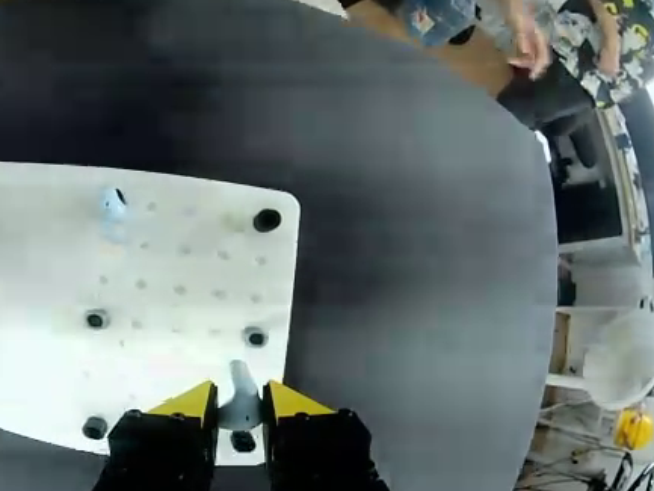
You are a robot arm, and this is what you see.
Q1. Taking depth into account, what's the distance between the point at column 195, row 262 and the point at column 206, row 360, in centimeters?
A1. approximately 5.2 centimeters

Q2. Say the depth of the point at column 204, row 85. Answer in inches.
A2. approximately 6.8 inches

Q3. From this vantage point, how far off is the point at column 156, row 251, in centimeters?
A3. approximately 14.3 centimeters

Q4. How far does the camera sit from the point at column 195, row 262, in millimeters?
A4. approximately 152 millimeters

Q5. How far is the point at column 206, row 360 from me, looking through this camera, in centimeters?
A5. approximately 14.8 centimeters

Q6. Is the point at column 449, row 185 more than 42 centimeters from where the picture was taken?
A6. no

